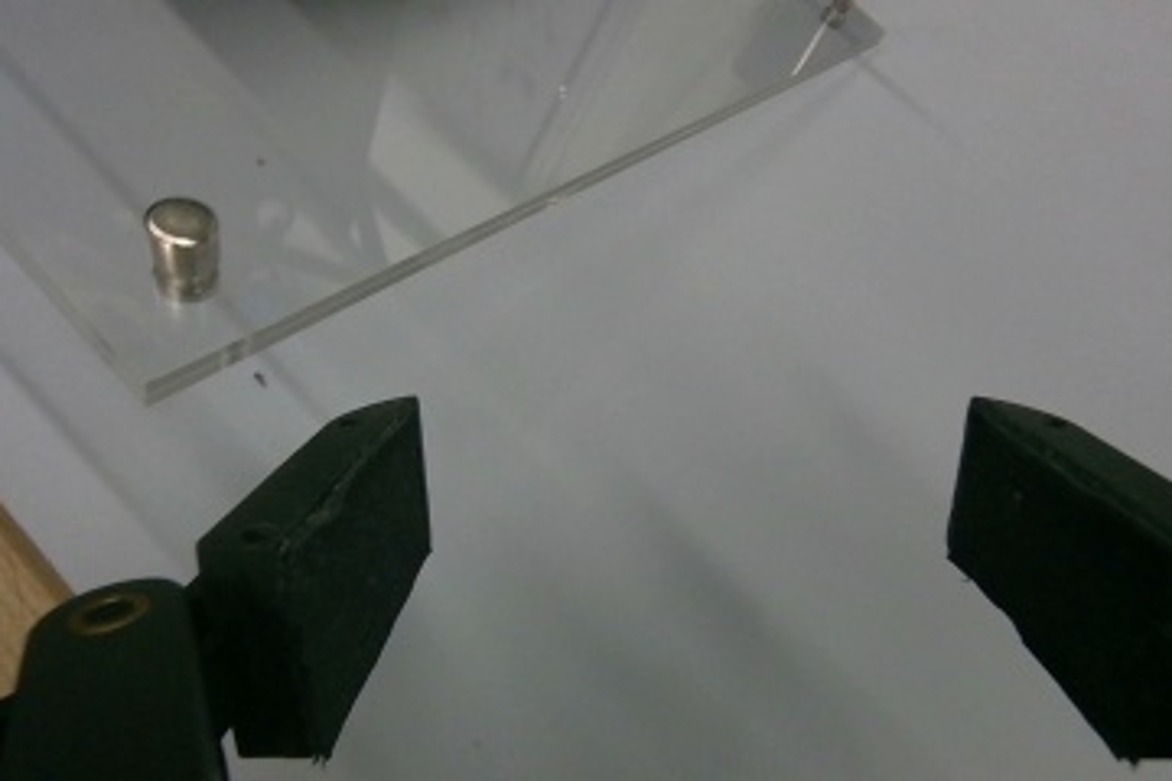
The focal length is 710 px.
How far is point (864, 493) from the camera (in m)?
0.156
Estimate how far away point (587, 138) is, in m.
0.176
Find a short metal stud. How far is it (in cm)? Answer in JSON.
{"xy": [180, 245], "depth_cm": 12.7}
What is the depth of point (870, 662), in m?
0.139
